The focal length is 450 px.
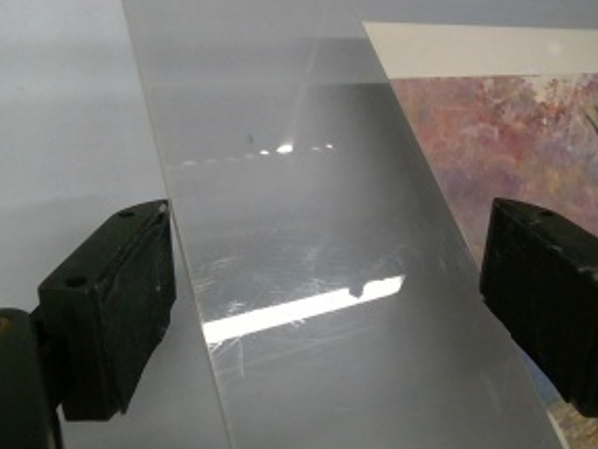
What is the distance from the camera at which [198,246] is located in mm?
125

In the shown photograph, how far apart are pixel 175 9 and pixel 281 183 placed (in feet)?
0.21

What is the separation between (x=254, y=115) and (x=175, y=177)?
0.03 meters

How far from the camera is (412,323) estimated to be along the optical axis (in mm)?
141

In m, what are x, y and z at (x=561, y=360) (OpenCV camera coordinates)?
(0.041, 0.021, 0.070)

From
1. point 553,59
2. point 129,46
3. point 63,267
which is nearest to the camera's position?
point 63,267

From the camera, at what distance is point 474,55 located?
5.81 inches

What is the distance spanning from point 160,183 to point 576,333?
103 millimetres

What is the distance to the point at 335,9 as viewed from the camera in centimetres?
16.8

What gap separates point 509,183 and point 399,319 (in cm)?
5.1

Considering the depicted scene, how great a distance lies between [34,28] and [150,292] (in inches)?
3.68

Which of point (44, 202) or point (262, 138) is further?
point (262, 138)

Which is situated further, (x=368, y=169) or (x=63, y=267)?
(x=368, y=169)

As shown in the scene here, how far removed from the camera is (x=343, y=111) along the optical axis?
157mm

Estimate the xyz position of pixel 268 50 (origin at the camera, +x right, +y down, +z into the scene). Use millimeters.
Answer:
(-10, -58, 152)

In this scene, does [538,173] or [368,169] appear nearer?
[538,173]

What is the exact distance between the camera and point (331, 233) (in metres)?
0.14

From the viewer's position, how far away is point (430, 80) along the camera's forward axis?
13.5cm

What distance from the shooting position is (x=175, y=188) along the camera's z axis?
0.13m

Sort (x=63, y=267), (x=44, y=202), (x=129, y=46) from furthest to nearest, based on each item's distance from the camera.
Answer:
1. (x=129, y=46)
2. (x=44, y=202)
3. (x=63, y=267)

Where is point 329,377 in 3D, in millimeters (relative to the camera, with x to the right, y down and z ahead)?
(9, 43, 127)

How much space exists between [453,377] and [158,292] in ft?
0.31

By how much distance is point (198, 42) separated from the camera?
143 millimetres
